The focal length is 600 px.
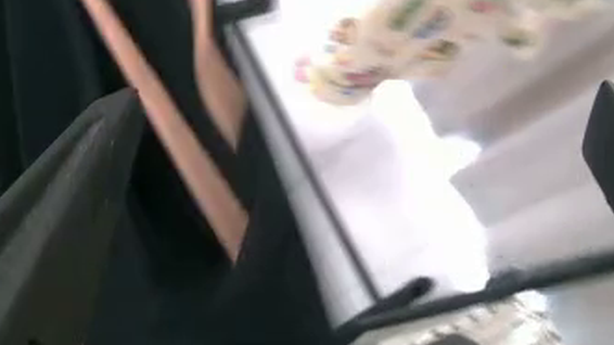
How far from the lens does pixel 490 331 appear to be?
937mm

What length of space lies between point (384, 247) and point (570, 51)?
558mm

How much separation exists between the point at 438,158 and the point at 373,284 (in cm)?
33.9

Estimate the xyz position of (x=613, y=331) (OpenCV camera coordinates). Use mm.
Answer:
(568, 293, 1124)

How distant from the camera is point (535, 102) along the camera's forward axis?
1146 millimetres

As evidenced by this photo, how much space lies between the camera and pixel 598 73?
99.9 cm

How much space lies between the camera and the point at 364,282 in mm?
1289

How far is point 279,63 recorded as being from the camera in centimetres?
135.0

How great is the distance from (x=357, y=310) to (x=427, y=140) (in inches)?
17.01

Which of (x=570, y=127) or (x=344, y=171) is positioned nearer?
(x=570, y=127)

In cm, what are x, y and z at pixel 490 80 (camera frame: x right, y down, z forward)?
(37.7, -19.0, 121.6)

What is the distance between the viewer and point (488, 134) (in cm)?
127.6

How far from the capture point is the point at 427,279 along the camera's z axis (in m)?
1.323

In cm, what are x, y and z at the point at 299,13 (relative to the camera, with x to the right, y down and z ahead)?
(-1.8, -37.7, 139.7)

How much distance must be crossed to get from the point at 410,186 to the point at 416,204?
44 mm

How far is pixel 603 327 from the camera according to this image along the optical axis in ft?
3.742

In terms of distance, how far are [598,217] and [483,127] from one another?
31.4cm

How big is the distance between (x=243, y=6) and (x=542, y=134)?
69.8cm

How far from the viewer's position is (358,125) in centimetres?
137.3
